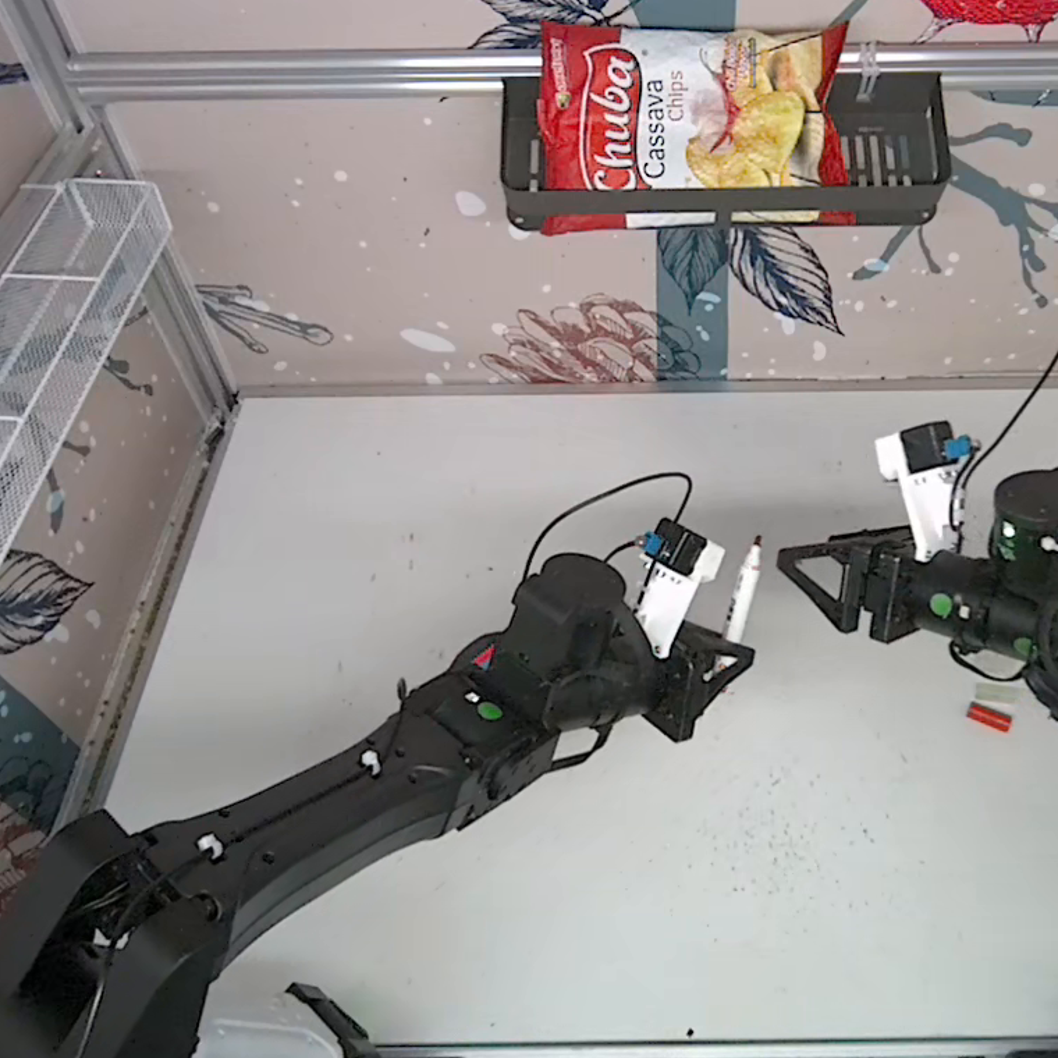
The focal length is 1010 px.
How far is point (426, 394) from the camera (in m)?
1.279
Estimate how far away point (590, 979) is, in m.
0.812
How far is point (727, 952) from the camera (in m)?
0.831
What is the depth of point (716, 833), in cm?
88.6
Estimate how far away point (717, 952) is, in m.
0.831
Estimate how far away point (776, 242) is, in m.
1.140
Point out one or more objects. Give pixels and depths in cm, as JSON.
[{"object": "white wire mesh shelf", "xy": [22, 348], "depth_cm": 83.7}]
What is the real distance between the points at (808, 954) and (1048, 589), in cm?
40.9
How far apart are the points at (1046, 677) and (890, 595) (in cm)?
10.9
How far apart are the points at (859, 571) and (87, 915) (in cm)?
47.3
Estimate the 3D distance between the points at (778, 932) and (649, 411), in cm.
63.7
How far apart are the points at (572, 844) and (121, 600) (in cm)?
57.7
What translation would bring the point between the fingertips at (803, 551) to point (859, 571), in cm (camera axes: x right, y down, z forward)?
2.3, 0.6, -9.3
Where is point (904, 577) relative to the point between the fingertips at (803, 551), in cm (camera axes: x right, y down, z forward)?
5.3, 1.0, -9.2
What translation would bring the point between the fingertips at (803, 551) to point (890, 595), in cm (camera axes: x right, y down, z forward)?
4.1, 2.0, -10.3
